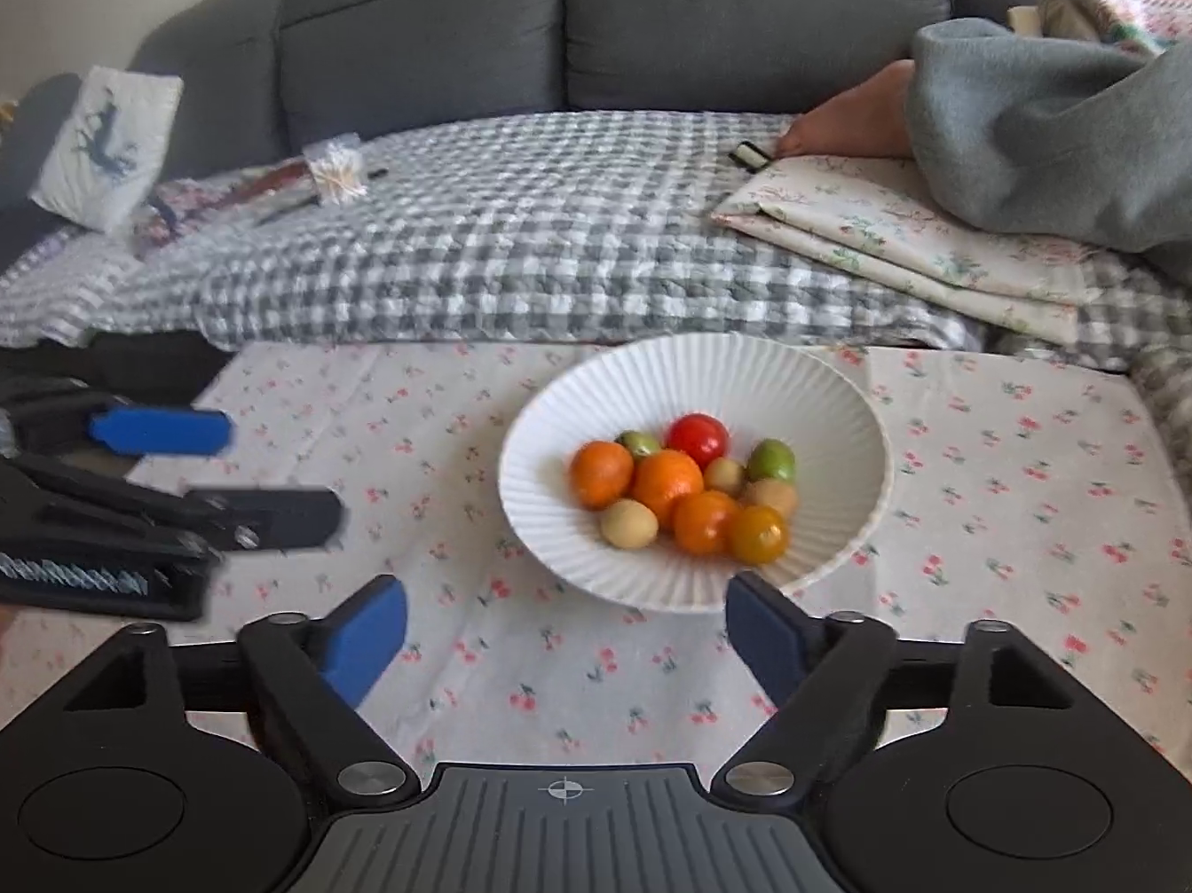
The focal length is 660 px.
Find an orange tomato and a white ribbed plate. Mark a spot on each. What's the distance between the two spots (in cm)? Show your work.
Orange tomato: at (701, 515), depth ~ 32.3 cm
White ribbed plate: at (761, 387), depth ~ 40.8 cm
Gap across the image ~ 8.9 cm
Depth gap = 40.8 - 32.3 = 8.5 cm
Straight-line distance = sqrt(gap across the image**2 + depth gap**2) = sqrt(8.9**2 + 8.5**2) = 12.3 cm
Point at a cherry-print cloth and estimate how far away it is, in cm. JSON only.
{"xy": [1037, 507], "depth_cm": 31.1}
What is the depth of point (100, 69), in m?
1.14
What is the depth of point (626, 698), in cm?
29.4
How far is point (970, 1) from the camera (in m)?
0.65
